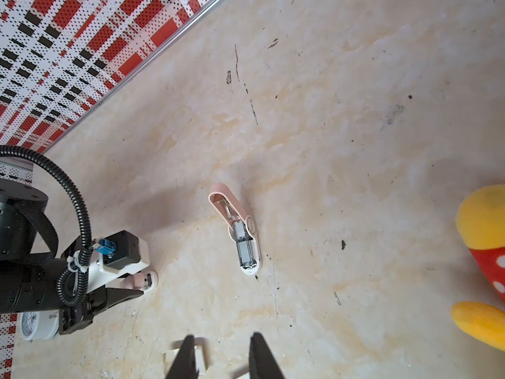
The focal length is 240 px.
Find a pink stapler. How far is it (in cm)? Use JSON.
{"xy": [235, 214], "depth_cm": 30.2}
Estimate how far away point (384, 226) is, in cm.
23.5
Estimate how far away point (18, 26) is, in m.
0.472
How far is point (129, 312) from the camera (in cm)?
41.6
